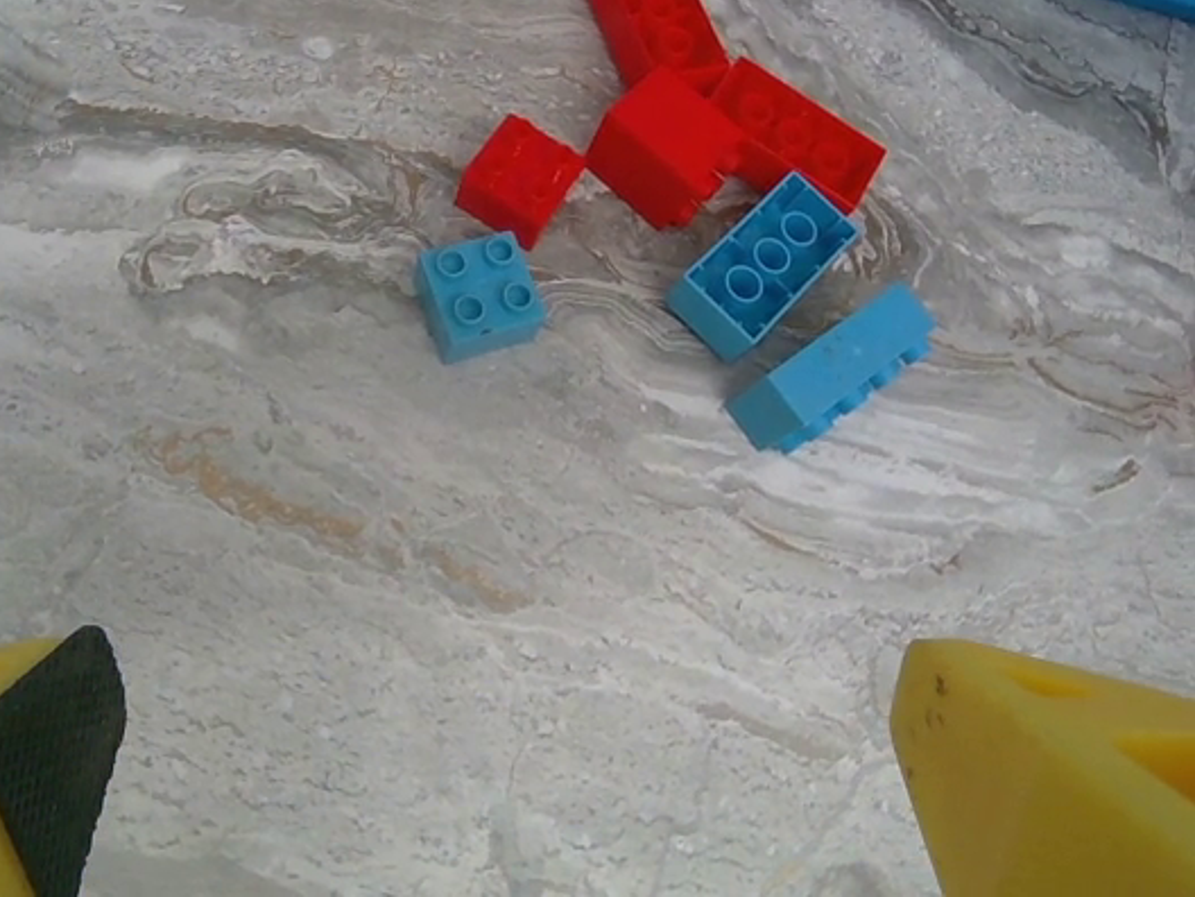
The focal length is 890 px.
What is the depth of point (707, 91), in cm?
31.7
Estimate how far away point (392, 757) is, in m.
0.242
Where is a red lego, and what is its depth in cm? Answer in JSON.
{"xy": [643, 1], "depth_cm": 32.6}
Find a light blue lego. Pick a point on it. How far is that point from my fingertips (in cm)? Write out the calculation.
Where the fingertips would meet: at (498, 689), depth ≈ 9.3 cm
Light blue lego: at (779, 250), depth ≈ 29.7 cm
Ahead = object depth - fingertip depth = 29.7 - 9.3 = 20.4 cm
Right of the fingertips ≈ 9.7 cm
Down from the fingertips ≈ -7.0 cm
Total distance = sqrt(ahead^2 + right^2 + down^2) = sqrt(20.4^2 + 9.7^2 + (-7.0)^2) = 23.6 cm
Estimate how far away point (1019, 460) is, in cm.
31.0
